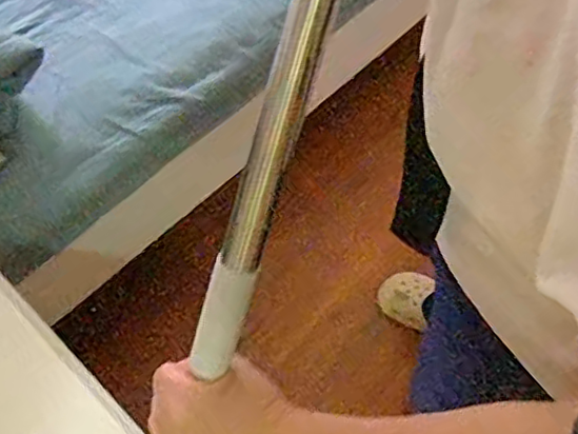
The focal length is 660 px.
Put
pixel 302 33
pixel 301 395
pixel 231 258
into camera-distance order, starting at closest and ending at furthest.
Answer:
pixel 302 33 → pixel 231 258 → pixel 301 395

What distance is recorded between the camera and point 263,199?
37.7 centimetres

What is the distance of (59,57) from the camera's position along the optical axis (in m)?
0.99

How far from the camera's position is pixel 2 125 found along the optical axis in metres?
0.86

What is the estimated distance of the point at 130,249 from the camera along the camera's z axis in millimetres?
1023

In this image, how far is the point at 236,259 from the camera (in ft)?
1.31

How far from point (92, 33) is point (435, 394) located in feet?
2.85

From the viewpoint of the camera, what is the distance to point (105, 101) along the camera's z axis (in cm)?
94.8

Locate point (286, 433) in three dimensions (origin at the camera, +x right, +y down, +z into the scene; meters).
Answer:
(-0.002, 0.143, 0.444)

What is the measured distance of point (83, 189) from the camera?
35.60 inches

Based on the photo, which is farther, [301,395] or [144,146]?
[144,146]

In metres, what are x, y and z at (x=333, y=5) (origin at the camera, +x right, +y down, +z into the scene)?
(0.022, -0.106, 0.323)

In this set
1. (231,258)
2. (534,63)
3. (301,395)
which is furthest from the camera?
(301,395)

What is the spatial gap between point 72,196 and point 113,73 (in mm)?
214

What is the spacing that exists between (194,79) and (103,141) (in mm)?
175

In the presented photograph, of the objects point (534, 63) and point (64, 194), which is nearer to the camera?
point (534, 63)

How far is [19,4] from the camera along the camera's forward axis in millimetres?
1065

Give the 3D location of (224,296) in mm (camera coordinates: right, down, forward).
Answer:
(-41, 49, 414)

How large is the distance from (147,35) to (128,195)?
28.8 centimetres

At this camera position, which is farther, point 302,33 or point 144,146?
point 144,146

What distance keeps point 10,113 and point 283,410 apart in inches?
24.30

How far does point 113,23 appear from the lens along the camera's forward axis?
107.1 centimetres

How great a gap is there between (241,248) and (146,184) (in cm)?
59.1
